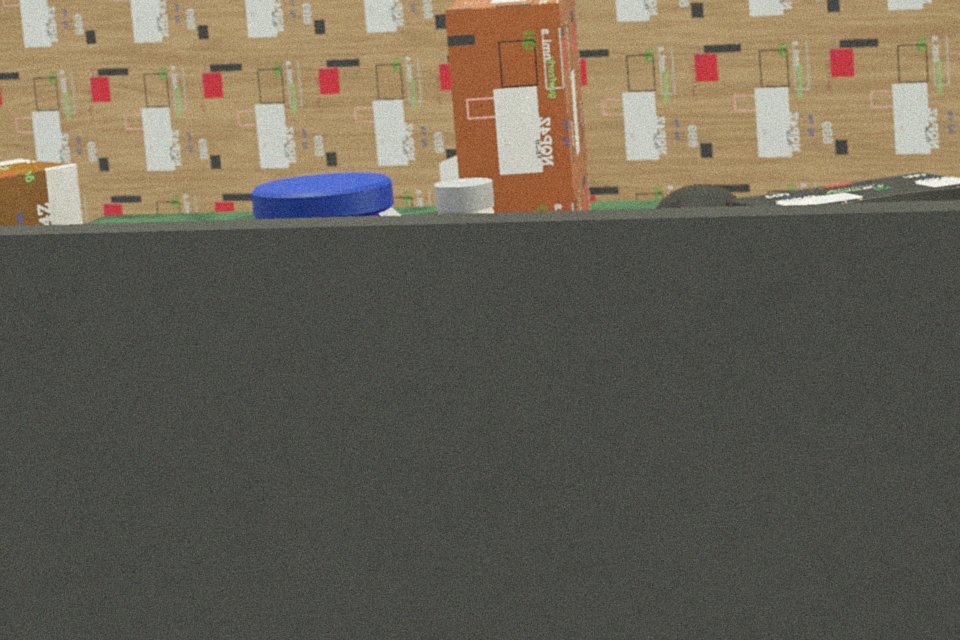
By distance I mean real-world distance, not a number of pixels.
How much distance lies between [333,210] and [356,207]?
0.012 meters

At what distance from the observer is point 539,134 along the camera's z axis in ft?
5.287

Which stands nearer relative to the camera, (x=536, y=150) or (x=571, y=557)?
(x=571, y=557)

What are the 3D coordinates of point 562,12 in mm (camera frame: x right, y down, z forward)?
(46, -171, 1622)

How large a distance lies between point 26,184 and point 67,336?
2.249 ft

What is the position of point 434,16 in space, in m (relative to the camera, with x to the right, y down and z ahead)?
(-0.076, -0.509, 4.879)

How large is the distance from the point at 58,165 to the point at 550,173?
0.284 m

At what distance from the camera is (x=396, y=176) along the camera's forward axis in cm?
496.7

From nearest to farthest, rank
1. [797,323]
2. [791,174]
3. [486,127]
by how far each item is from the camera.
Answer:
[797,323] → [486,127] → [791,174]

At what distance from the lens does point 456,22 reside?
1604 mm

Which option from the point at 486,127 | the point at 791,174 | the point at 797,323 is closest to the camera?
the point at 797,323

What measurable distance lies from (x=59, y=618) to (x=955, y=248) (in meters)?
0.337

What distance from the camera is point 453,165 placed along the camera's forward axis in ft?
15.337

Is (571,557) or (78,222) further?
(78,222)

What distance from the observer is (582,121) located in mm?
1746

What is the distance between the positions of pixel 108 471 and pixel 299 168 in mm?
4077

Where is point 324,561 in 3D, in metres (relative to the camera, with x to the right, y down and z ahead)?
(-0.051, 0.080, 0.958)

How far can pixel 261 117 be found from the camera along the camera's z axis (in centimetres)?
505.0

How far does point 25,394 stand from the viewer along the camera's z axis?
0.984 metres

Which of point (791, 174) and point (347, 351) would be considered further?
point (791, 174)

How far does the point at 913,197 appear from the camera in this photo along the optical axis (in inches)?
57.68

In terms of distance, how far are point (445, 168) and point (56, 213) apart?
303.3cm

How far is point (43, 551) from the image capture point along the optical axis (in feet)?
3.259
